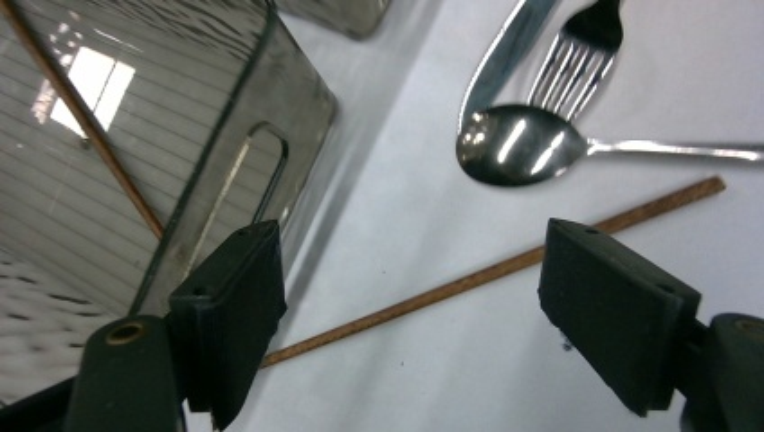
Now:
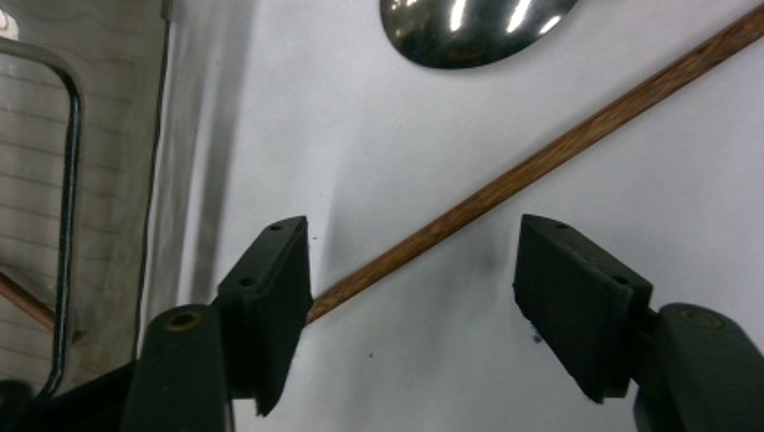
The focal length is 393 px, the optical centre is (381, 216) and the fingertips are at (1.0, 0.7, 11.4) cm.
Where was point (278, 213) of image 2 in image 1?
[363, 250]
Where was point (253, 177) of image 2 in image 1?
[353, 224]
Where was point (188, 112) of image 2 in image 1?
[324, 177]
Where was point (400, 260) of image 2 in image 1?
[440, 296]
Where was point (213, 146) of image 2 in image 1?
[334, 200]
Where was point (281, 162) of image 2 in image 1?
[374, 219]
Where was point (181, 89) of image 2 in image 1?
[324, 162]
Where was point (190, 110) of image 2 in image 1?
[326, 176]
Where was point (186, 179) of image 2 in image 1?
[311, 216]
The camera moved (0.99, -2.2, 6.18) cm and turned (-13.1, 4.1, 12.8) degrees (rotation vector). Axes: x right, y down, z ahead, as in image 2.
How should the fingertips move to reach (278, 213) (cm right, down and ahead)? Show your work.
In image 1: (363, 250)
Lens distortion: small
Corrected for the turn = (363, 250) rotated by (13.1, -4.1, -12.8) degrees = (333, 167)
Disparity in x = 333 - 278 = 55 px
Pixels from centre = 333 - 381 = -48 px
Depth = (focal length * move right - pixels from centre * move ahead) / disparity = (393 * 0.99 - (-48) * 6.18) / 55 = (389.07 - (-296.64)) / 55 = 685.71 / 55 = 12.5 cm
Right of the camera = (x - centre x) * depth / focal length = (278 - 381) * 12.5 / 393 = -3.3 cm
Down from the camera = (y - centre y) * depth / focal length = (213 - 216) * 12.5 / 393 = -0.1 cm
Offset = (right, down, depth) - fingertips = (-3.3, -0.1, 12.5) - (1.0, 0.7, 11.4) = (-4.3, -0.8, 1.1) cm
Between the fingers? maybe
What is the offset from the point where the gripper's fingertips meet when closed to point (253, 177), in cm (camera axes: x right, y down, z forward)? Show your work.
In image 1: (353, 224)
Lens distortion: small
Corrected for the turn = (353, 224) rotated by (13.1, -4.1, -12.8) degrees = (316, 143)
Disparity in x = 316 - 253 = 63 px
Pixels from centre = 316 - 381 = -65 px
Depth = (focal length * move right - pixels from centre * move ahead) / disparity = (393 * 0.99 - (-65) * 6.18) / 63 = (389.07 - (-401.7)) / 63 = 790.77 / 63 = 12.6 cm
Right of the camera = (x - centre x) * depth / focal length = (253 - 381) * 12.6 / 393 = -4.1 cm
Down from the camera = (y - centre y) * depth / focal length = (177 - 216) * 12.6 / 393 = -1.3 cm
Offset = (right, down, depth) - fingertips = (-4.1, -1.3, 12.6) - (1.0, 0.7, 11.4) = (-5.1, -2.0, 1.2) cm
Between the fingers? no
